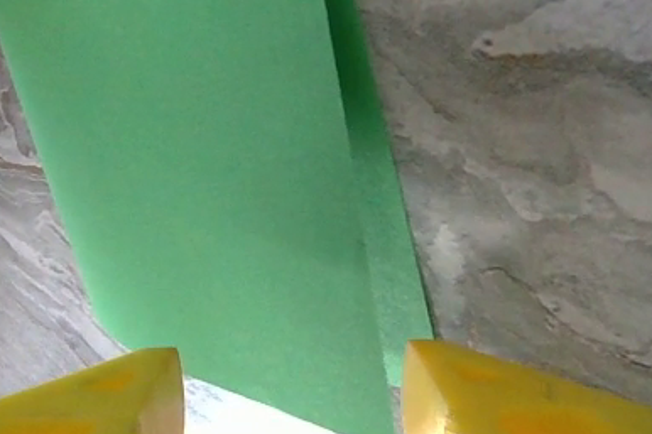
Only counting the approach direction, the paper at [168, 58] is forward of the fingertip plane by 1.6 in.
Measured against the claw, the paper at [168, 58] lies left.
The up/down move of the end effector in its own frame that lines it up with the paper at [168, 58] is 1.3 in up.
